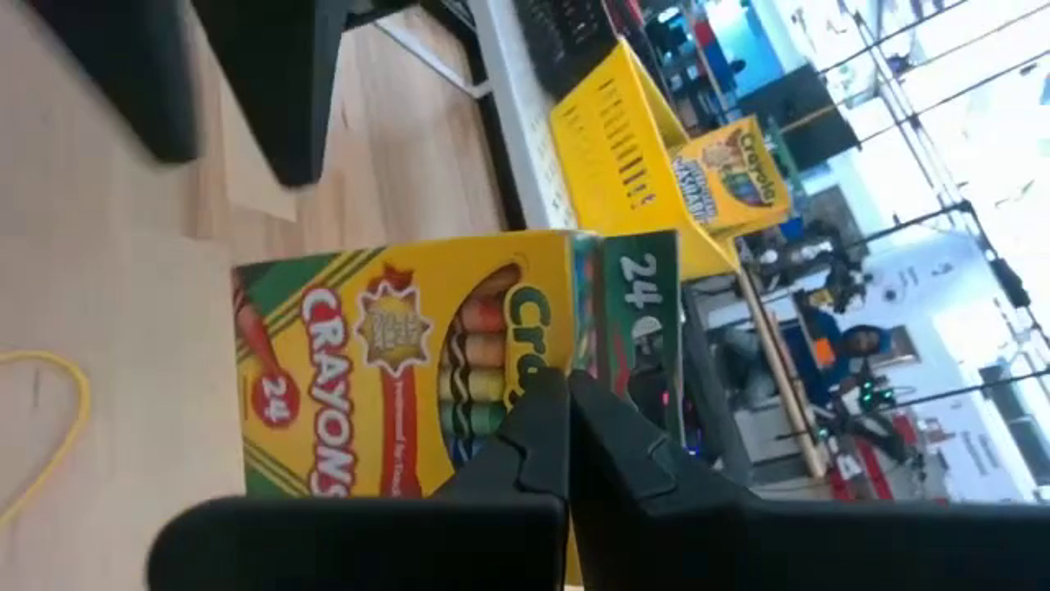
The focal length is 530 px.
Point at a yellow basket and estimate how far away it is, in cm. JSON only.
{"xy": [614, 122], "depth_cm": 28.7}
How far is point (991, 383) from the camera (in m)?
2.78
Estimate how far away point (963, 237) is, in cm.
290.8
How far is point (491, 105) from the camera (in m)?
0.58
